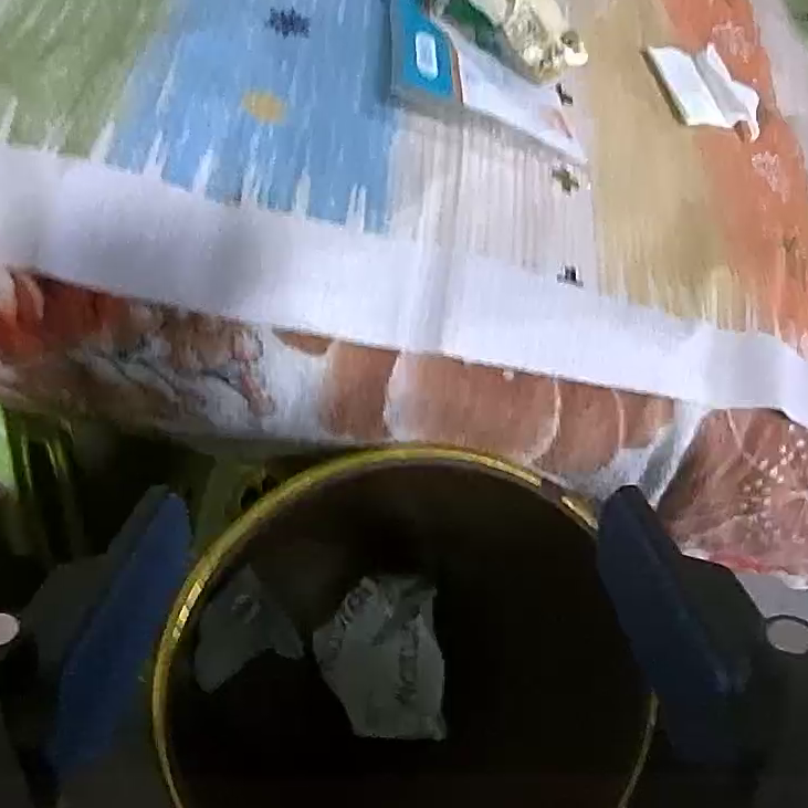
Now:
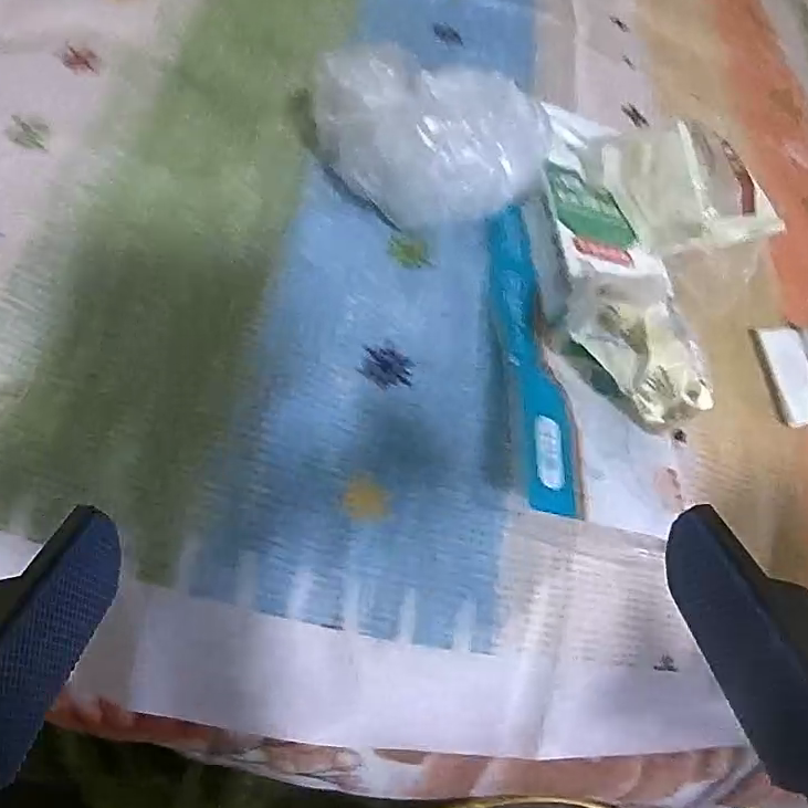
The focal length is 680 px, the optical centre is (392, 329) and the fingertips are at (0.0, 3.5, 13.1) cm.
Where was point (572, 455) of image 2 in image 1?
[447, 59]
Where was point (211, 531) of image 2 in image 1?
[126, 121]
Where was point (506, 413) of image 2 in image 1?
[392, 46]
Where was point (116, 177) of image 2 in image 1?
out of view
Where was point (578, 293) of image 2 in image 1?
out of view
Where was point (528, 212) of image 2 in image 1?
out of view
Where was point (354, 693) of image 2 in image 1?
[252, 262]
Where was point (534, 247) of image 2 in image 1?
out of view
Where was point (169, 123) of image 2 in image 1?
out of view
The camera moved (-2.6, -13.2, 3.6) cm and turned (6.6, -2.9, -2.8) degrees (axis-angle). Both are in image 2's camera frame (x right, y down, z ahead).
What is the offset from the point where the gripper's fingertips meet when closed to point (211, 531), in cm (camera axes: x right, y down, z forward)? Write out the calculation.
Match in image 1: (126, 121)
Lens distortion: too large to triangulate
Depth ~ 23.3 cm
Right of the camera ~ -6.6 cm
Down from the camera ~ 7.3 cm
Offset = (right, down, depth) - fingertips = (-6.6, 7.3, 23.3) - (0.0, 3.5, 13.1) = (-6.6, 3.8, 10.2) cm
Is that point where the fingertips would close? no
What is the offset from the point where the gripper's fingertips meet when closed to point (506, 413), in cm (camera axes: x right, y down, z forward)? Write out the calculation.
Match in image 1: (392, 46)
Lens distortion: large, but it mostly cancels out here
Without the rotation = (392, 46) rotated by (-6.6, 2.9, 2.8) degrees = (437, 135)
Shift in y = 135 - 413 = -278 px
Pixels from centre = 135 - 329 = -194 px
Depth = (focal length * move down - pixels from centre * move ahead) / shift = (680 * (-13.2) - (-194) * 3.6) / (-278) = (-8976 - (-698.4)) / (-278) = -8277.6 / (-278) = 29.8 cm
Right of the camera ~ 5.1 cm
Down from the camera ~ 3.8 cm
Offset = (right, down, depth) - fingertips = (5.1, 3.8, 29.8) - (0.0, 3.5, 13.1) = (5.1, 0.3, 16.7) cm
Is that point where the fingertips would close? no
